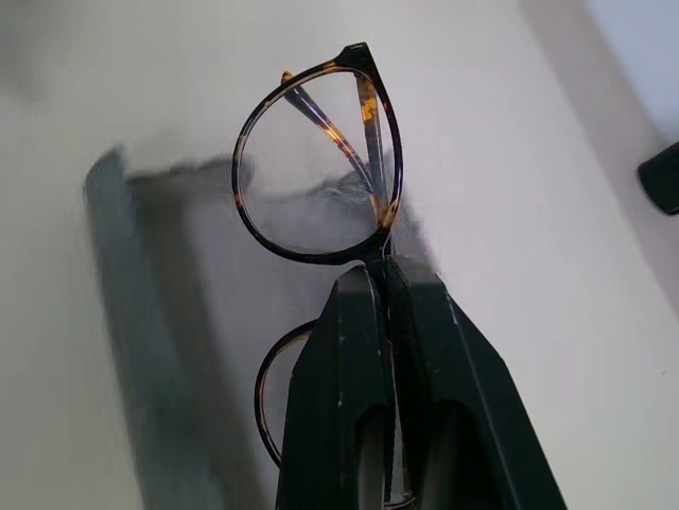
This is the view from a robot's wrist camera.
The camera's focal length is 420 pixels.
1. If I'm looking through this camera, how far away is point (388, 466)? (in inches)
The image puts point (388, 466) at a depth of 2.5 inches.
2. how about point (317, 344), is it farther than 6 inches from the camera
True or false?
false
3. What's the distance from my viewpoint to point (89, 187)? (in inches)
In camera coordinates, point (89, 187) has a depth of 5.8 inches.
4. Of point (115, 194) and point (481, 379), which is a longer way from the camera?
Comparing point (481, 379) and point (115, 194), the more distant object is point (115, 194).
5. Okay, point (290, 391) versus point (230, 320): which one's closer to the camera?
Comparing point (290, 391) with point (230, 320), the nearer to the camera is point (290, 391).
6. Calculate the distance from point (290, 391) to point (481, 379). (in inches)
The distance separating point (290, 391) and point (481, 379) is roughly 1.1 inches.
